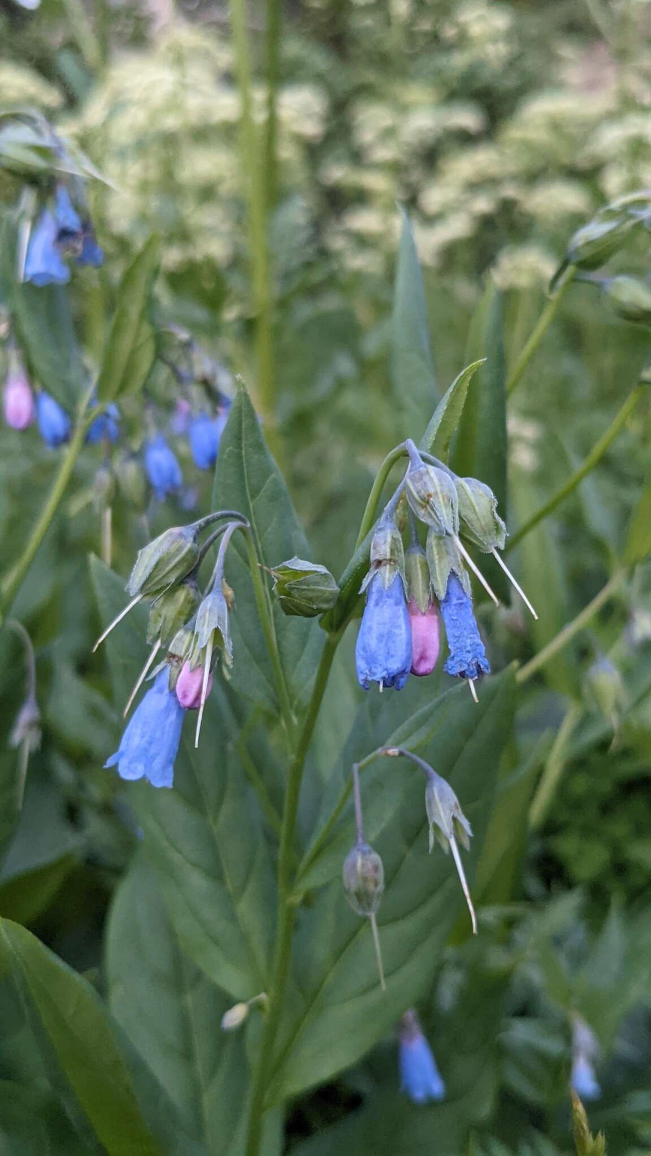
The physical width of the cluster of blue flowers at (428, 578) comes out to 0.8 inches.
End to end, the blue petal tube at (152, 736) spans about 0.4 inches.
Between the cluster of blue flowers at (428, 578) and the drooping flower cluster at (181, 639), the distance is 1.0 inches.
